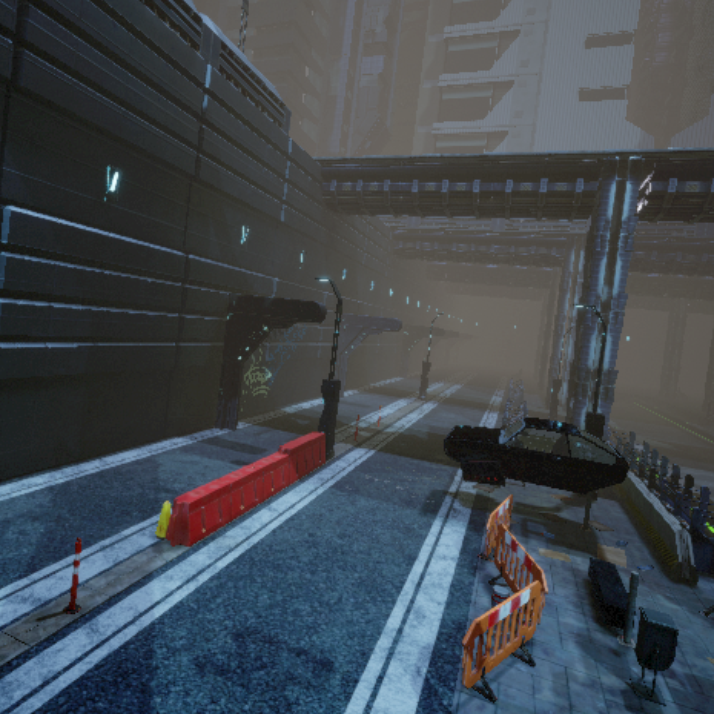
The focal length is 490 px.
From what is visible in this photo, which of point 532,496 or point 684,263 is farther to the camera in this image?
point 684,263

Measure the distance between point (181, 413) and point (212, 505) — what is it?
7393 mm

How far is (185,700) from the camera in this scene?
540 centimetres

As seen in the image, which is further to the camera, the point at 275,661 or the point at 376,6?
the point at 376,6

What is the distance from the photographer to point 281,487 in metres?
12.2

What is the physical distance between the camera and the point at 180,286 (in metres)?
14.7

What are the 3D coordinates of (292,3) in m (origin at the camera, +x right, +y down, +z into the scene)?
(-6.82, -36.70, 48.87)

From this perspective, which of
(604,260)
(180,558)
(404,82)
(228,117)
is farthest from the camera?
(404,82)

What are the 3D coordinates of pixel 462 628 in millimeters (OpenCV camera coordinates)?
(1522, 4003, 7648)

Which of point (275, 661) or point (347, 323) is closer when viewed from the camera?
point (275, 661)

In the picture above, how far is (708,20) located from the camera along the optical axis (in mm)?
57309

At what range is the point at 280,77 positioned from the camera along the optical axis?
5026 cm

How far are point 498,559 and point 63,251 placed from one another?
36.7 ft

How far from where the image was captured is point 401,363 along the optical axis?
46.1 metres

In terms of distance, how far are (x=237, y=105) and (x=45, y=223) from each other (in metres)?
8.85

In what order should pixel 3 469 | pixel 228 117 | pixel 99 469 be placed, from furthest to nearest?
1. pixel 228 117
2. pixel 99 469
3. pixel 3 469

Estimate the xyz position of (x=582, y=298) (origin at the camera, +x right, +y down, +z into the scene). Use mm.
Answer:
(10020, -2696, 23003)

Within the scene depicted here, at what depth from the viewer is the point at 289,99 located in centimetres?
4985

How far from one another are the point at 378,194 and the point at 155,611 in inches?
799

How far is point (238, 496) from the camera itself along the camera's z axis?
10300mm

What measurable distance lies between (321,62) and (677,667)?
63.1 metres

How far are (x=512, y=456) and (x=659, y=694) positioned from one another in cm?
544

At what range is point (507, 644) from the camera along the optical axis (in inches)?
271
